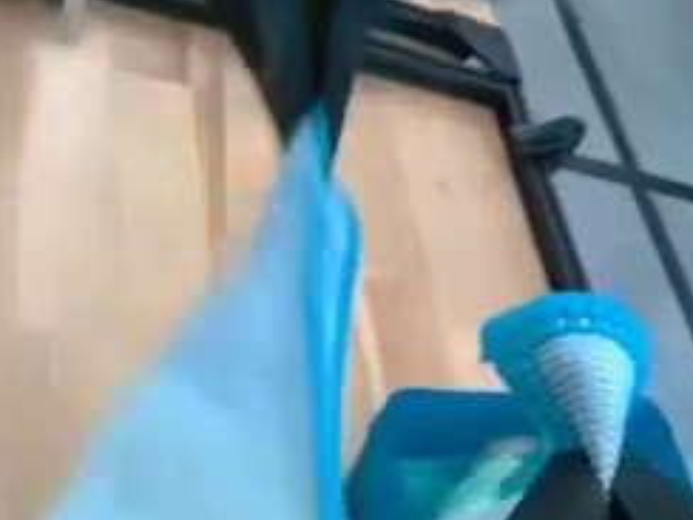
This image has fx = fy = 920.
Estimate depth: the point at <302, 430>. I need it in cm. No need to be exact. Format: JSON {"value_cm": 18}
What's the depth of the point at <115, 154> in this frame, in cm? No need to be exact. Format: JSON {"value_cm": 56}
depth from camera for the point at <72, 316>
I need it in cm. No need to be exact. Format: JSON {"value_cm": 48}
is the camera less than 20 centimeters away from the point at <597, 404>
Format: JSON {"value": true}
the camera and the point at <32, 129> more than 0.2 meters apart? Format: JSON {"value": true}
